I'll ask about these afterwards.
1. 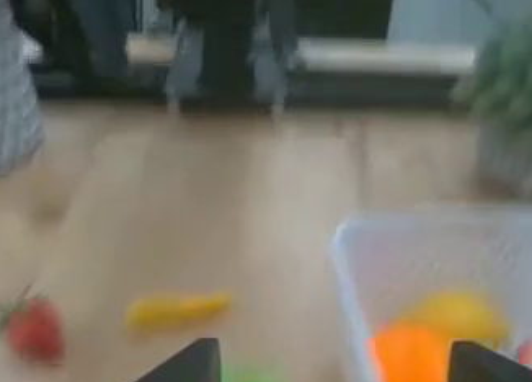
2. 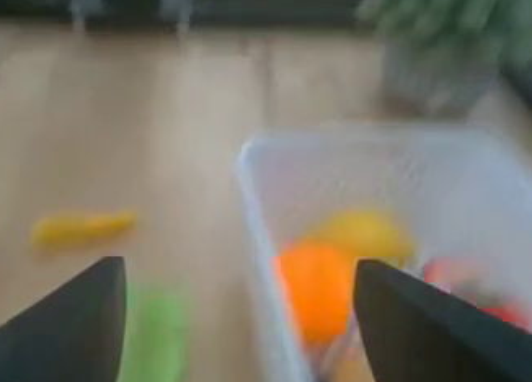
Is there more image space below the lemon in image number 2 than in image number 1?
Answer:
yes
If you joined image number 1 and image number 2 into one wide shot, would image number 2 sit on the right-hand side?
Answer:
yes
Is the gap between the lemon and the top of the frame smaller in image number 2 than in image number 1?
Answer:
yes
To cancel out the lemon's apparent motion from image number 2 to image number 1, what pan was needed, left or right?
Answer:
right
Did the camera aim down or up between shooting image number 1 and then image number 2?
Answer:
down
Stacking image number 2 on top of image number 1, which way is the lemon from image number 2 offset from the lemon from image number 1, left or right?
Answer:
left
